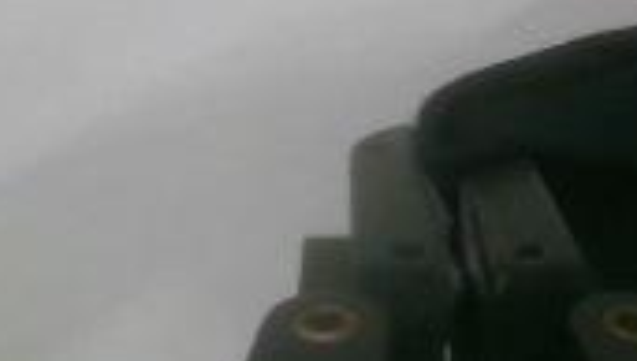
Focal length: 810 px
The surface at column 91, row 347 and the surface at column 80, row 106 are 5.3cm apart.
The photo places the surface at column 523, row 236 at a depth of 8.4cm.
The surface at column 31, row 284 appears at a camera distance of 16.2cm.
